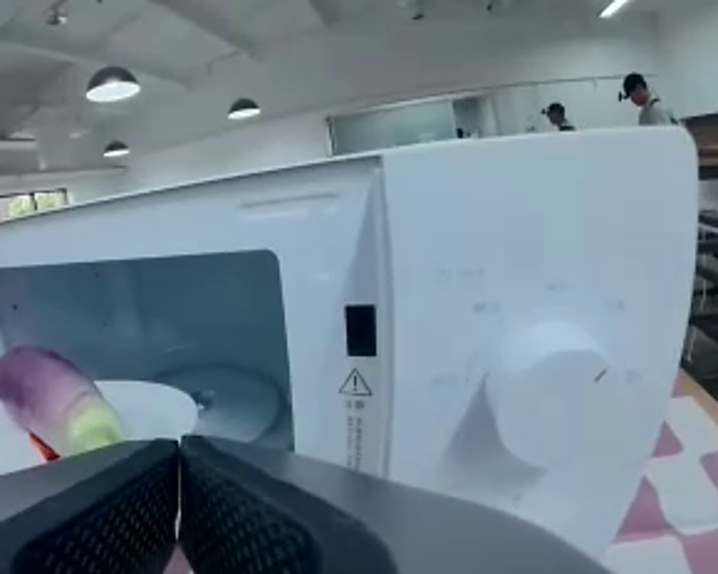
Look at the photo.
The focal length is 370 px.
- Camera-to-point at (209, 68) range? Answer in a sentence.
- Judging by eye, the point at (209, 68) is 546.6 centimeters from the camera.
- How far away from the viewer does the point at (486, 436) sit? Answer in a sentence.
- Seen from the camera, the point at (486, 436) lies at a depth of 13.4 centimeters.
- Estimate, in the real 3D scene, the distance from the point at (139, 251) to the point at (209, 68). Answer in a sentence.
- The vector from the point at (139, 251) to the point at (209, 68) has a length of 687.2 centimeters.
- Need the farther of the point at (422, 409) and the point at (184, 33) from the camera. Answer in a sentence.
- Seen from the camera, of the point at (422, 409) and the point at (184, 33) the further one is the point at (184, 33).
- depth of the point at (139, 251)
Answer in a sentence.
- From the viewpoint of this photo, the point at (139, 251) is 16.0 centimeters away.
